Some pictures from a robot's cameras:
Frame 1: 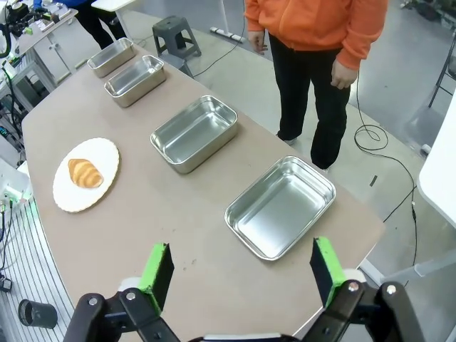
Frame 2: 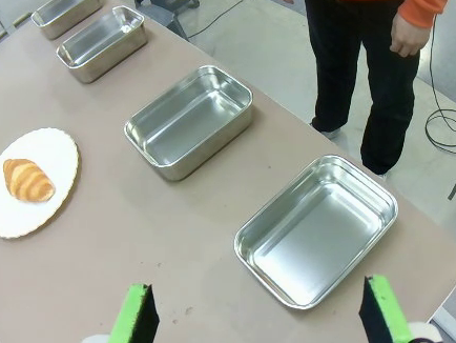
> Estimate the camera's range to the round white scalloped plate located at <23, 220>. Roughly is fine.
57 centimeters
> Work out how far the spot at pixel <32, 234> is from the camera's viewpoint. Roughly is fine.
56 centimeters
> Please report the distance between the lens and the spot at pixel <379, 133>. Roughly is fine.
122 centimeters
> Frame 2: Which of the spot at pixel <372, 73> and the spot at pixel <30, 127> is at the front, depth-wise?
The spot at pixel <30, 127>
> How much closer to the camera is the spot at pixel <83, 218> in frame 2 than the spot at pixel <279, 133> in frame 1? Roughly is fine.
101 centimeters
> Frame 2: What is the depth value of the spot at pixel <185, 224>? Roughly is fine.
52 centimeters
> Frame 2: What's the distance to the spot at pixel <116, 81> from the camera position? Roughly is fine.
71 centimeters
